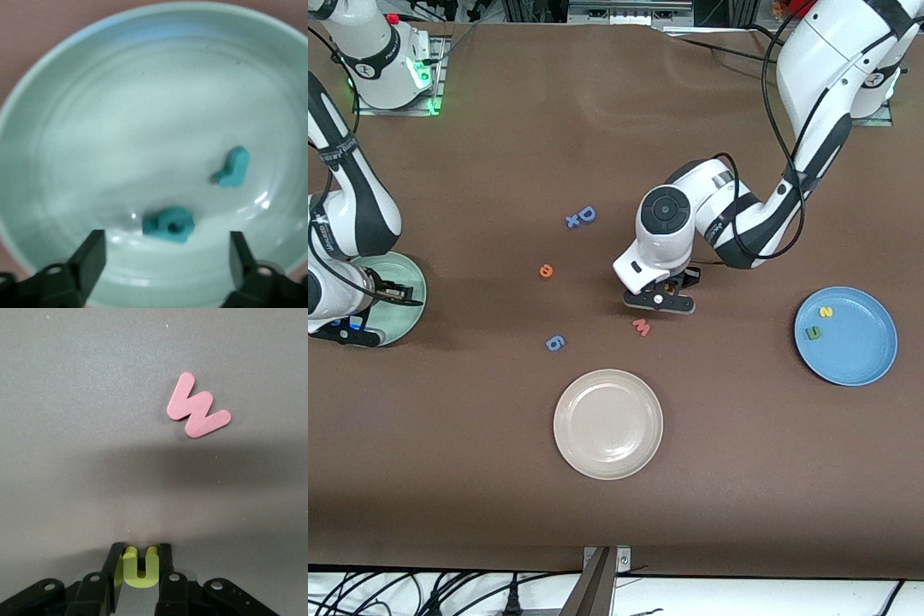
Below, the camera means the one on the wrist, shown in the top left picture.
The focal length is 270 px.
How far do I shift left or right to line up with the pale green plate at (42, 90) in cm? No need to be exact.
Left by 5 cm.
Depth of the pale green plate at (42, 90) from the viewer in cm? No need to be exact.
11 cm.
